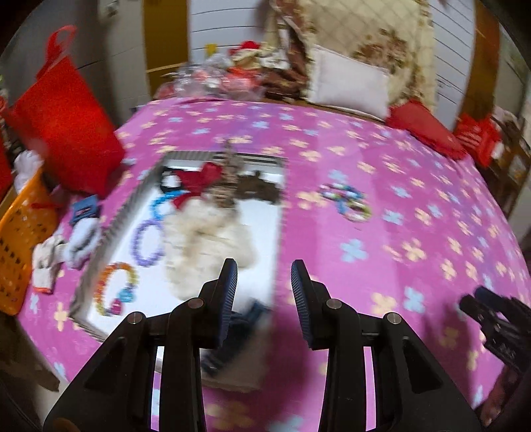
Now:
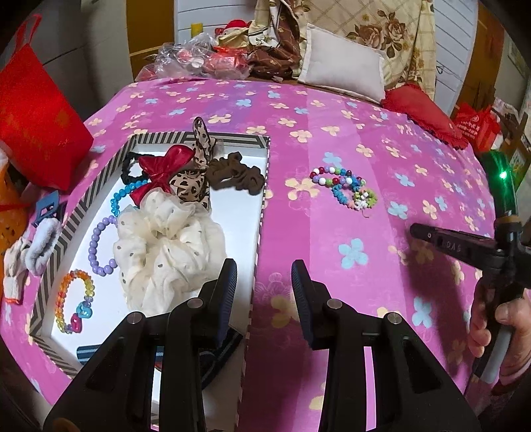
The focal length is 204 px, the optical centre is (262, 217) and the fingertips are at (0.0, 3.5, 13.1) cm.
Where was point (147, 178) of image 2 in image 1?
[184, 189]
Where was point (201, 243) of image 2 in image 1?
[237, 239]
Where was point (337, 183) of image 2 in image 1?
[341, 197]
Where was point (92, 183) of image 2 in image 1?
[133, 190]
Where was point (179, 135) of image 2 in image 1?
[209, 154]
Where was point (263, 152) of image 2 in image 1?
[279, 170]
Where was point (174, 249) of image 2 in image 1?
[215, 243]
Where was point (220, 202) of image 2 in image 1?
[248, 209]
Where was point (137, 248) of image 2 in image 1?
[183, 243]
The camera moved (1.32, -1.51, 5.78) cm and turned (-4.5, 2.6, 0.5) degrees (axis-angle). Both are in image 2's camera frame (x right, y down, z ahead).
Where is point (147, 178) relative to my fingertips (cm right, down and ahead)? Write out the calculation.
In image 1: (184, 189)
Lens distortion: too large to triangulate
Estimated depth ≈ 24.3 cm
Right of the camera ≈ -15.6 cm
Down from the camera ≈ -5.2 cm
From the fingertips = (right, down, depth) - fingertips = (-15.6, -5.2, 24.3) - (0.0, 3.5, 13.1) = (-15.6, -8.7, 11.2) cm
Between the fingers? no
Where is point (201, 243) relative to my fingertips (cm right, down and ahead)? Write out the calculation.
In image 1: (237, 239)
Lens distortion: too large to triangulate
Estimated depth ≈ 17.6 cm
Right of the camera ≈ -5.5 cm
Down from the camera ≈ 2.3 cm
From the fingertips = (right, down, depth) - fingertips = (-5.5, 2.3, 17.6) - (0.0, 3.5, 13.1) = (-5.5, -1.2, 4.5) cm
Between the fingers? no
